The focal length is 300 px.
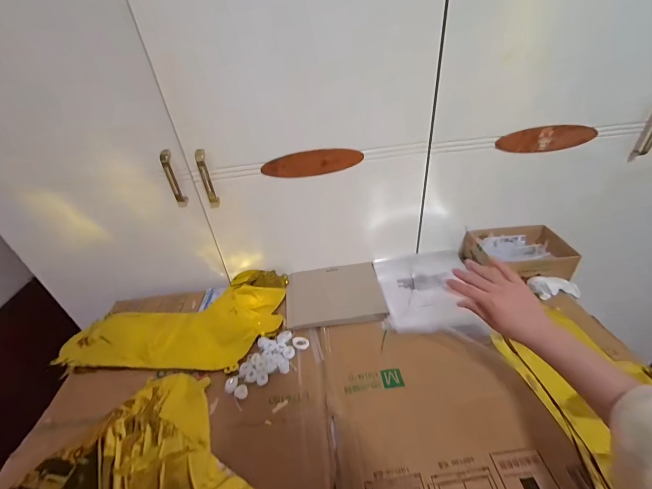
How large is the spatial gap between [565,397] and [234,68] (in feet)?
2.68

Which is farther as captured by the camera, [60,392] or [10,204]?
[10,204]

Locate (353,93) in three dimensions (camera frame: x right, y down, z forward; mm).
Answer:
(60, -328, 660)

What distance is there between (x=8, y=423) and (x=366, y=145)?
3.637ft

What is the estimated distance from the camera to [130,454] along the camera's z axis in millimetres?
441

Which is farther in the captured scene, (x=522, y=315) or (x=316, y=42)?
(x=316, y=42)

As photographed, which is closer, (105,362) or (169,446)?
(169,446)

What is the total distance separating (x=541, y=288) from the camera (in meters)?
0.63

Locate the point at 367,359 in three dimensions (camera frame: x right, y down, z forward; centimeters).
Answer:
(7.5, 20.7, 54.9)

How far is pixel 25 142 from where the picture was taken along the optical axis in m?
0.63

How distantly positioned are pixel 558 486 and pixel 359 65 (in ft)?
2.50

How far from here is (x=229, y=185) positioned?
62.6 cm

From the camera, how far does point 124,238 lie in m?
0.73

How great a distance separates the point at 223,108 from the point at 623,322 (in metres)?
1.55

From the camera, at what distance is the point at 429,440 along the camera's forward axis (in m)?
0.43

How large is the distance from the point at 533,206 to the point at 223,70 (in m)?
1.23

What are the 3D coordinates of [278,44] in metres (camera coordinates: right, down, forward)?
(-0.098, -0.413, 0.629)

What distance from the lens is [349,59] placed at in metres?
0.64

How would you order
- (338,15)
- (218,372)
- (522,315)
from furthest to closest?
(338,15) > (218,372) > (522,315)

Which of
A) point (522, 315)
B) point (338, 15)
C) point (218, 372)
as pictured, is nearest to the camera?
point (522, 315)

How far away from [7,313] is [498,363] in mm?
1188

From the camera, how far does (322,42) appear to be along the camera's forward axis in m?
0.63

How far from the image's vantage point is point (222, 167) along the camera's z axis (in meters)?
0.62
